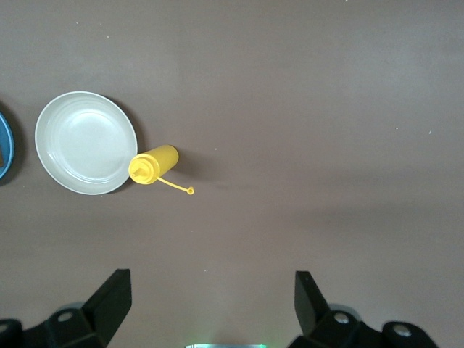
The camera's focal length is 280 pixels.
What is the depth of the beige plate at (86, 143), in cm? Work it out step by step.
Real span ≈ 20.1 cm
Opposite edges: (68, 189), (102, 95)
Span in pixels = sqrt((102 - 68)^2 + (189 - 95)^2) = 100 px
Depth = focal length * real span / span in pixels = 280 * 20.1 / 100 = 56.3 cm
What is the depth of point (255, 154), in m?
0.550
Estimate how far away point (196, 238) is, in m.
0.597
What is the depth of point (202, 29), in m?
0.502
